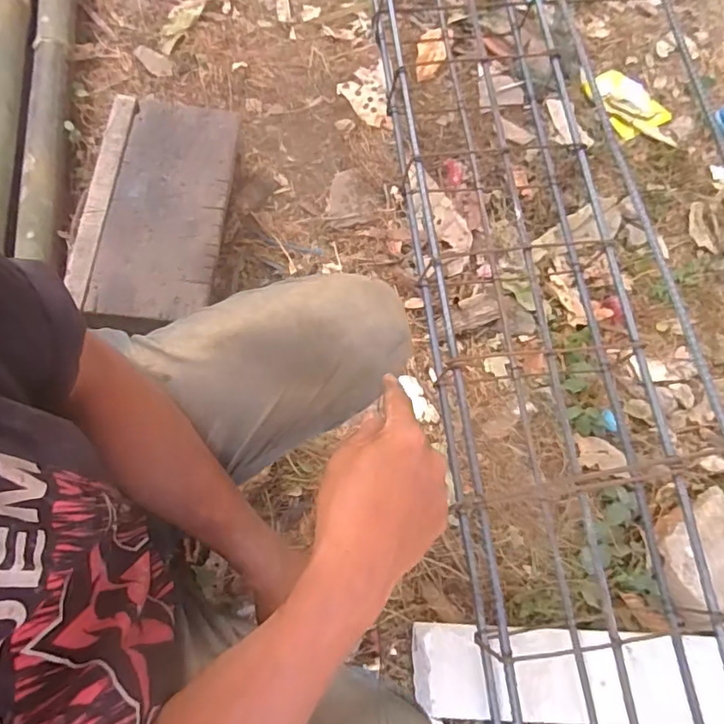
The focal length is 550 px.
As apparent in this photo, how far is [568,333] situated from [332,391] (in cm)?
54.3

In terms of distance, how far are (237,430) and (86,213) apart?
448 millimetres

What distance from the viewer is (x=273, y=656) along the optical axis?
1.026 feet

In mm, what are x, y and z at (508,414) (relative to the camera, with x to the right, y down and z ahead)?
(216, 80, 830)

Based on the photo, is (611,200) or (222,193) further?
(611,200)

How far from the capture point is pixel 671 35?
3.623 feet

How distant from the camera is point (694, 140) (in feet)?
3.338

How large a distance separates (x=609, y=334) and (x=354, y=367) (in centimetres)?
59.3

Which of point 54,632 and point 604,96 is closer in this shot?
point 54,632

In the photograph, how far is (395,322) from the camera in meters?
0.467

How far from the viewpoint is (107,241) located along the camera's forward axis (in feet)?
2.369

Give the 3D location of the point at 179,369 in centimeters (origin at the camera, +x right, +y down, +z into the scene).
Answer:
(-16.1, 0.7, 47.7)

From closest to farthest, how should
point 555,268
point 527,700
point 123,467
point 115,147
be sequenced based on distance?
point 123,467 < point 527,700 < point 115,147 < point 555,268

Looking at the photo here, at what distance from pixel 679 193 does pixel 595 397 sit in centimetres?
41.1

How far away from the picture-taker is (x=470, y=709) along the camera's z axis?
2.067 ft

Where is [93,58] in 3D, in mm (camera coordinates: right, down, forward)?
(-465, -523, 933)

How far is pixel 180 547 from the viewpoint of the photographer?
0.716m

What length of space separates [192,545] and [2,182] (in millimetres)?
572

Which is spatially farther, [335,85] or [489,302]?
[335,85]

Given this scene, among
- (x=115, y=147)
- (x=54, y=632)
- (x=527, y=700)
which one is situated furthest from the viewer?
(x=115, y=147)

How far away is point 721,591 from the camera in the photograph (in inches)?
29.23

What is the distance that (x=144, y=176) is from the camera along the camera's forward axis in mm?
759

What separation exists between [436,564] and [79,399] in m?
0.544
